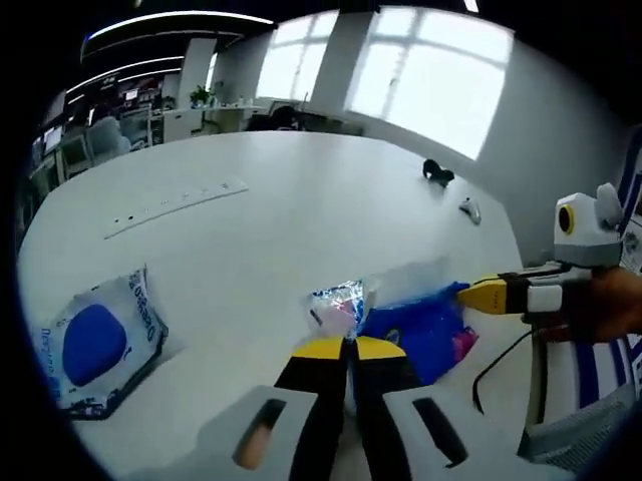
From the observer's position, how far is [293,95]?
2.784 m

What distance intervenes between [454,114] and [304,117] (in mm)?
1783

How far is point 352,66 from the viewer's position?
1998mm

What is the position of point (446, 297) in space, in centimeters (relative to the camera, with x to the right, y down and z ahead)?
(8.8, 4.2, 16.0)

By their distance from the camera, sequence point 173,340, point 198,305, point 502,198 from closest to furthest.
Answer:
point 173,340 → point 198,305 → point 502,198

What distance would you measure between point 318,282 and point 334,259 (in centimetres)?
4.7

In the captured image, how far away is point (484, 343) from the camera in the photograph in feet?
0.699

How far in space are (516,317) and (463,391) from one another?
0.704 ft

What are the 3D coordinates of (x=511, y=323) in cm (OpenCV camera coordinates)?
(28.1, 12.6, 25.3)

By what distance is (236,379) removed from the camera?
12.8 cm

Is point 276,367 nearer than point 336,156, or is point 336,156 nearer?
point 276,367

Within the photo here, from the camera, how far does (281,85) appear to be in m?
2.824

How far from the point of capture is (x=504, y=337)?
8.93 inches

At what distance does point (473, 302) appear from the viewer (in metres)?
0.145

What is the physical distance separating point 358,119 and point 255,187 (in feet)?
8.061

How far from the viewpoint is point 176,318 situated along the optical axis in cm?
14.6

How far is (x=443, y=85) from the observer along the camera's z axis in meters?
1.578

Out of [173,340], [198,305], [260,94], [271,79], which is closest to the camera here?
[173,340]

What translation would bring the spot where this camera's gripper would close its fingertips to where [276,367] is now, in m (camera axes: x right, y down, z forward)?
(-0.051, 0.048, 0.024)

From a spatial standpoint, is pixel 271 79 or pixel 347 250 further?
pixel 271 79

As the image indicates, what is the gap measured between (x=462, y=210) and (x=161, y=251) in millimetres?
786

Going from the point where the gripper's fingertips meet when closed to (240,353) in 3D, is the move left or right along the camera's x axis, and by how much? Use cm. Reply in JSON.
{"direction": "left", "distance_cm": 8.3}

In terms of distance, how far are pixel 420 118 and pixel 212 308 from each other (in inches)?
98.01

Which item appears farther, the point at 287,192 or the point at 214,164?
the point at 214,164

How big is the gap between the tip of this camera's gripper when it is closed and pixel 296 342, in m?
0.070

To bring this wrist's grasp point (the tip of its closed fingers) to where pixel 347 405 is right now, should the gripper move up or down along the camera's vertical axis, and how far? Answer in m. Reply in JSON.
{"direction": "down", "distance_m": 0.075}

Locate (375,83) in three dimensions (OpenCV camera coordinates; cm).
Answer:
(41.3, -200.7, 201.6)
